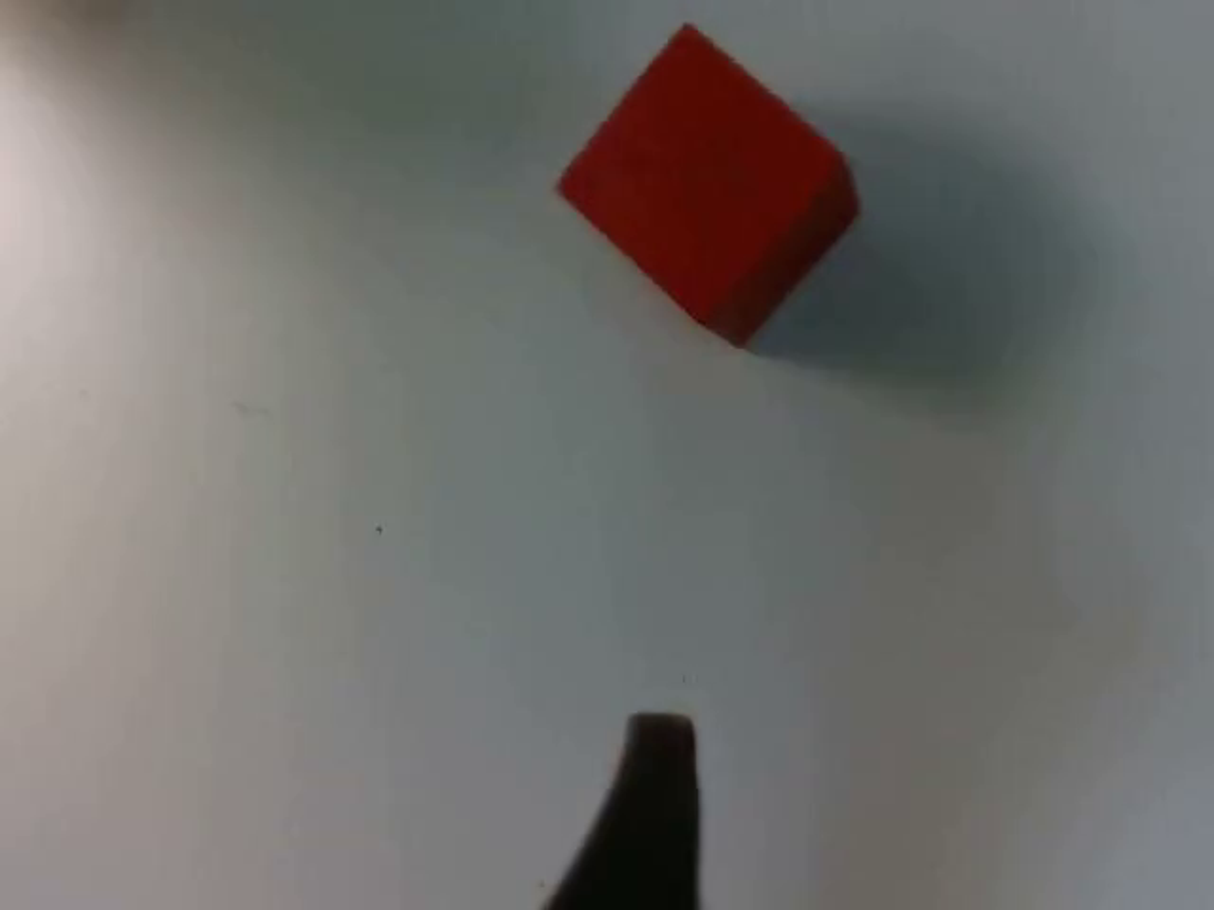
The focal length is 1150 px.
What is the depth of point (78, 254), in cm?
37.0
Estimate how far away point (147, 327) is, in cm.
36.2
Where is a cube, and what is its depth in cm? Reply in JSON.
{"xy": [702, 179], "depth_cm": 26.1}
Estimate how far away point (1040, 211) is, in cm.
28.9
